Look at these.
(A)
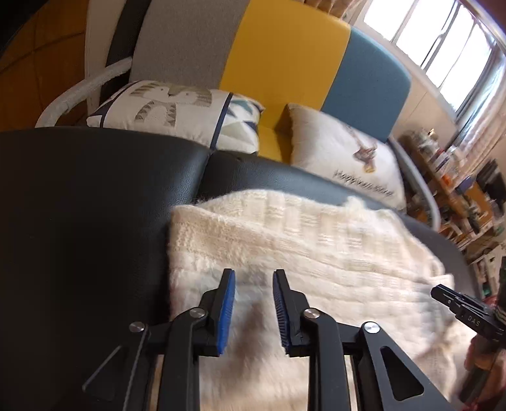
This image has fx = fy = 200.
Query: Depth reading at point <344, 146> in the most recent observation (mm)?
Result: 581 millimetres
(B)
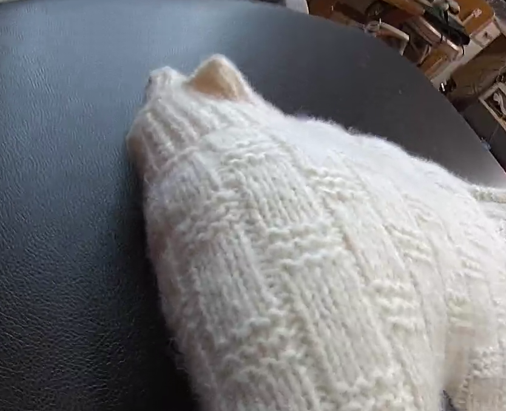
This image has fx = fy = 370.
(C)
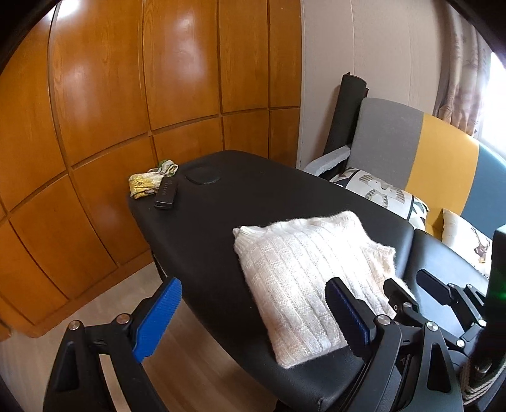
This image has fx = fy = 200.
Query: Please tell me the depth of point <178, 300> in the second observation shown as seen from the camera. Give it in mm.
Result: 97 millimetres
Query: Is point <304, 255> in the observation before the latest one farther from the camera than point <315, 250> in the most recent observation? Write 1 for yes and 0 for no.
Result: 0
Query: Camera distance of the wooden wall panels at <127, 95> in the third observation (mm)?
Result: 520 millimetres
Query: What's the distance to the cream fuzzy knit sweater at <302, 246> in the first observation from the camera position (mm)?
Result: 171 millimetres
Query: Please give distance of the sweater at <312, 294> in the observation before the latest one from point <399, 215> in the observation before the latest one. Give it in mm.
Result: 44 millimetres
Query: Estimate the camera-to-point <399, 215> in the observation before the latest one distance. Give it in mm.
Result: 108 millimetres
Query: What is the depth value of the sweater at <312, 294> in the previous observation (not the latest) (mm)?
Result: 83 millimetres
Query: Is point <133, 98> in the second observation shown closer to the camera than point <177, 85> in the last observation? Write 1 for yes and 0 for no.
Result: 1
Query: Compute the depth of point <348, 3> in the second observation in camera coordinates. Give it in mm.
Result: 1130 millimetres
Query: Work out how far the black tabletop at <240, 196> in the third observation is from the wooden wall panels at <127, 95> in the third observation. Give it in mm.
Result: 621 millimetres
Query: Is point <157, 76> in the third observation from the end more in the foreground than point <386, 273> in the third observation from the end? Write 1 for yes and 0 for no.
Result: 0
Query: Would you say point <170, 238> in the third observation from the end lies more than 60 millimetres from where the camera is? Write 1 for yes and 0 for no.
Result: 1
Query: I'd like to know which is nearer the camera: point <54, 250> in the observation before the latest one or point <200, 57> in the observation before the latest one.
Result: point <54, 250> in the observation before the latest one
